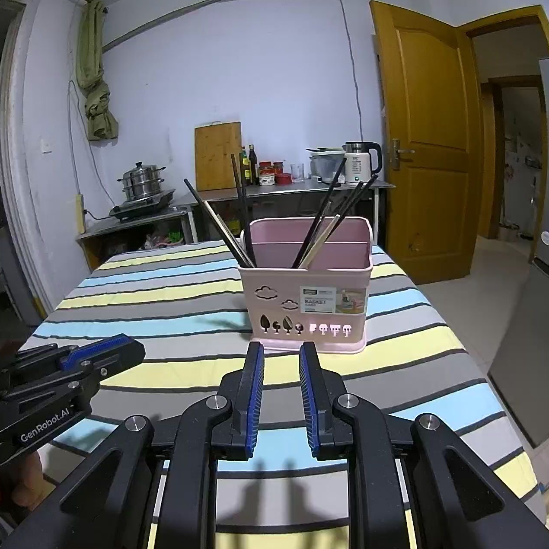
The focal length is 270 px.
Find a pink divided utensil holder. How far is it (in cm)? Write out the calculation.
Location: (320, 302)
Endpoints: (242, 285), (368, 285)
Span in the image = 368 - 242 = 126 px
Real span ≈ 13.7 cm
Depth = focal length × real span / span in the image = 270 × 13.7 / 126 = 29.4 cm
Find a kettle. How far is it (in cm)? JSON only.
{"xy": [359, 160], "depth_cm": 121.5}
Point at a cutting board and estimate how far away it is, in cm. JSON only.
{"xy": [217, 140], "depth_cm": 147.9}
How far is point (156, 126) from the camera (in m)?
1.42
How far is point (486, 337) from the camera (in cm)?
116.3
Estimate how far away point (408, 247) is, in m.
1.57
